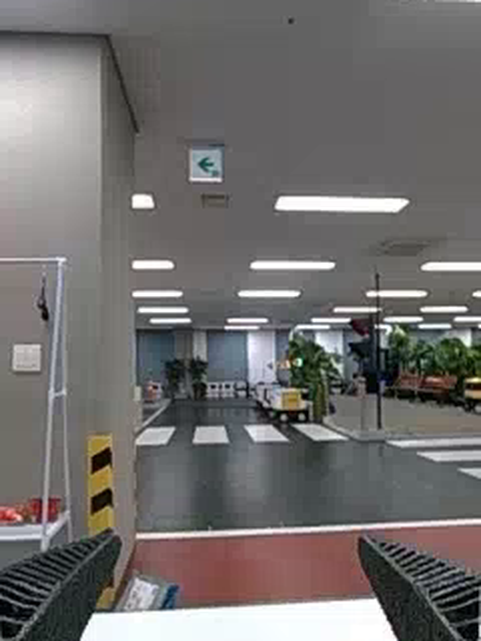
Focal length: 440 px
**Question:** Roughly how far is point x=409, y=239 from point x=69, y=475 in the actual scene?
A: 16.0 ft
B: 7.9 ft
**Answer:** A

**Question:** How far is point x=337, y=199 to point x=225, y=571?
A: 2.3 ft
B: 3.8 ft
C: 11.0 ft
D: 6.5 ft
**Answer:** C

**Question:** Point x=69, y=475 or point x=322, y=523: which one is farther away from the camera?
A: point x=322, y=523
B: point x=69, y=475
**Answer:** A

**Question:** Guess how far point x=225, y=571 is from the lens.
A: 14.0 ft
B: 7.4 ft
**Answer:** B

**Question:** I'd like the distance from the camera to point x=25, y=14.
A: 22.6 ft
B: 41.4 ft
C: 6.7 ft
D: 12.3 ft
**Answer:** C

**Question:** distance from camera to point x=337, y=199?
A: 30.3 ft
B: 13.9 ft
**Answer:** B

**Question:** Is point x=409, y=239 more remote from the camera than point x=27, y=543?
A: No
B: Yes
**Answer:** B

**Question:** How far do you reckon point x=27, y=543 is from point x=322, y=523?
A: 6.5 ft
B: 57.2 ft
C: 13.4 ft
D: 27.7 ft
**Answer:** A

